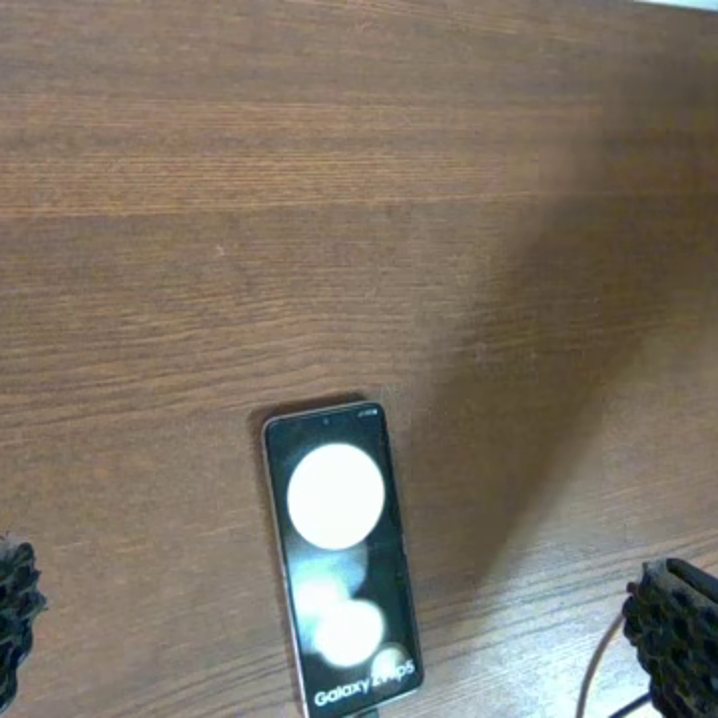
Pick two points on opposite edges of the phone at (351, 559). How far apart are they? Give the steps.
Actual size ≈ 6.9 cm
Endpoints: (283, 570), (403, 551)
Size in the image = √((403 − 283)² + (570 − 551)²) = 121 px
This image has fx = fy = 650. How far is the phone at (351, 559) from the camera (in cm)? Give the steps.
Depth = focal length × actual size / size in the image = 650 × 6.9 / 121 = 37.1 cm
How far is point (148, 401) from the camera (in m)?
0.325
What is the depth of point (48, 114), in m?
0.318
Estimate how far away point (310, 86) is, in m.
0.373
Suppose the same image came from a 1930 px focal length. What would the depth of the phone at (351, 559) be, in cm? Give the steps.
Depth = focal length × actual size / size in the image = 1930 × 6.9 / 121 = 110.1 cm
